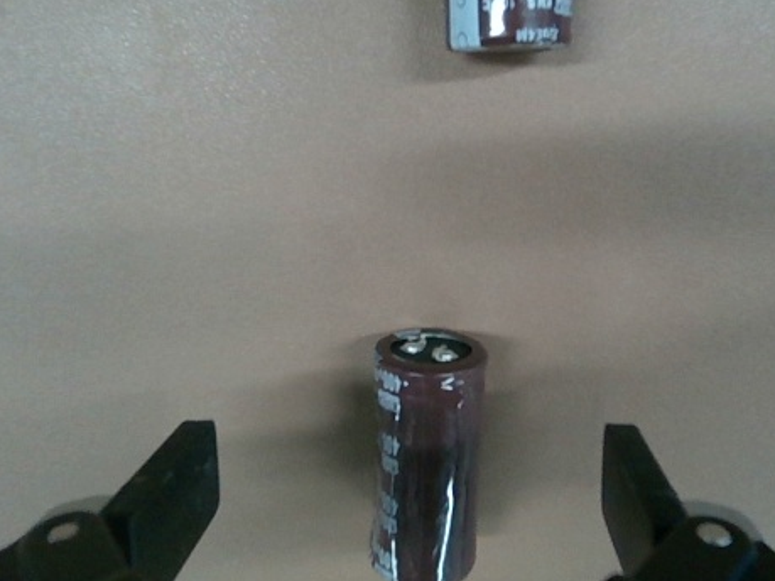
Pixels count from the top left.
the electrolytic capacitor seen at (426, 460) alignment move from the gripper's centerline: 4 mm to the right and 1 mm up.
the electrolytic capacitor seen at (426, 460) depth estimate: 163 mm.
